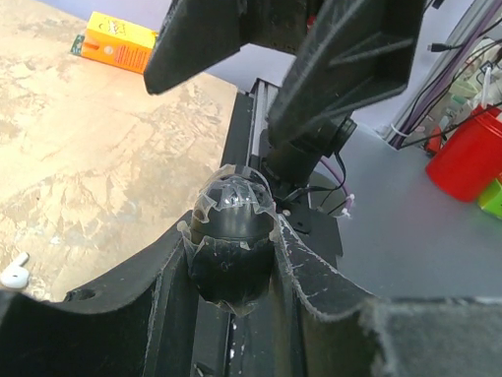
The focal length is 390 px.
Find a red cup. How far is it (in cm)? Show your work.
Position in the image: (484, 144)
Edge pixels: (455, 132), (498, 172)
Size in pixels = √((498 − 455)² + (172 − 132)²) = 59 px
Actual size ≈ 10.0 cm
Depth = focal length × actual size / size in pixels = 390 × 10.0 / 59 = 66.1 cm
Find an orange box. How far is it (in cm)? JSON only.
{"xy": [117, 42], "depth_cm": 55.5}
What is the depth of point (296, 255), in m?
0.100
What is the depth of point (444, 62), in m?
0.686
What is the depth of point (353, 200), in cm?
55.1
